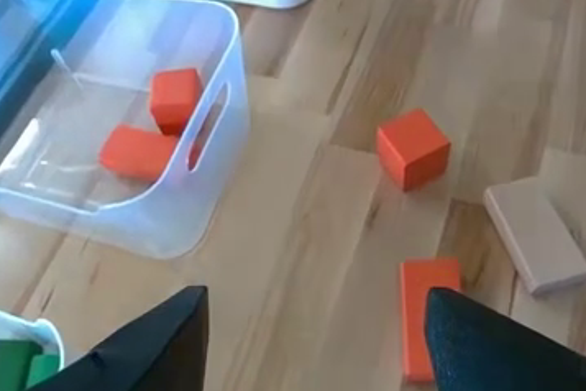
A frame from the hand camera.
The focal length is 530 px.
> Looking through the back of a transparency of this image, is the red block at (x=411, y=140) on the right or left of the pale wooden rectangular block at (x=549, y=260)?
right
> To list the pale wooden rectangular block at (x=549, y=260) ahead of the red block at (x=411, y=140) when naming things across the image from one edge to the other, which edge, right or left, do you begin at?
right
